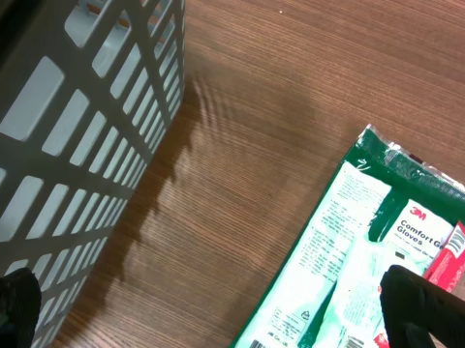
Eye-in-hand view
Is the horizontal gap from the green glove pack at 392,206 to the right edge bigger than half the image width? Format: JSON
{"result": "no"}

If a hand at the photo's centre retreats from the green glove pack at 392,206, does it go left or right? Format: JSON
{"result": "left"}

